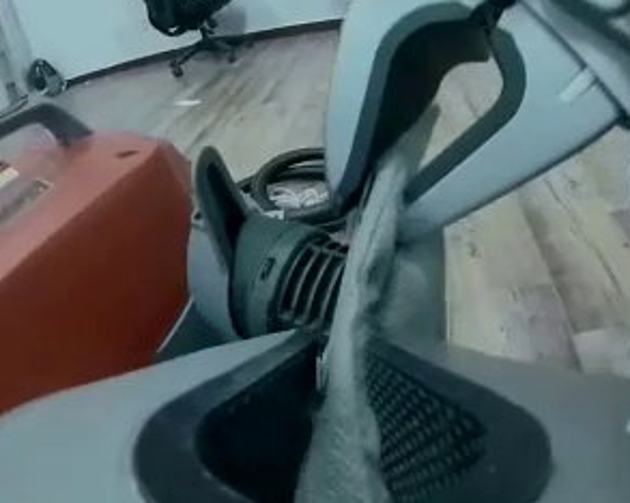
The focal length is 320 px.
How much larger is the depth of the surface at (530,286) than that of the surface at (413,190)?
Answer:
15.2 inches
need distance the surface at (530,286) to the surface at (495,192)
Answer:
20.1 inches
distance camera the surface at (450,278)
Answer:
21.9 inches
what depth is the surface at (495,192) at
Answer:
4.0 inches
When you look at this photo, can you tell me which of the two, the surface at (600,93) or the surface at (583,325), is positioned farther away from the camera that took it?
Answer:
The surface at (583,325)
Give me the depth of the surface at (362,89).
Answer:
4.4 inches
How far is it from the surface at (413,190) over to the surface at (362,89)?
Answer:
1.7 inches
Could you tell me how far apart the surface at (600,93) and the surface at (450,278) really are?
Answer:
20.3 inches
